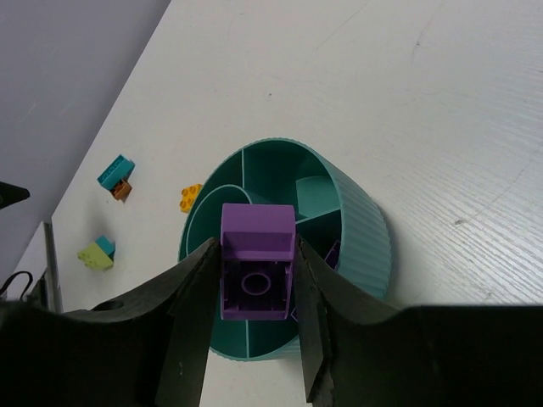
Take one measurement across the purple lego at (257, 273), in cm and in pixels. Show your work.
Actual span: about 5.5 cm
Edges: (256, 320), (259, 204)
Span in pixels = sqrt((259 - 256)^2 + (320 - 204)^2) = 116 px
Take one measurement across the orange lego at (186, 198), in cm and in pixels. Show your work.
Actual span: about 3.6 cm
Edges: (181, 210), (193, 185)
Span in pixels = sqrt((193 - 181)^2 + (210 - 185)^2) = 28 px
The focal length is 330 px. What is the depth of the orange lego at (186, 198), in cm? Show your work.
Depth = focal length * actual span / span in pixels = 330 * 3.6 / 28 = 42.4 cm
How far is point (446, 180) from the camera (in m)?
0.24
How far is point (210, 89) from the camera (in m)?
0.50
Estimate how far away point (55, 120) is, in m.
0.77
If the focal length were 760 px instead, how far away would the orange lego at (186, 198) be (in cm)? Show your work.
Depth = focal length * actual span / span in pixels = 760 * 3.6 / 28 = 97.7 cm
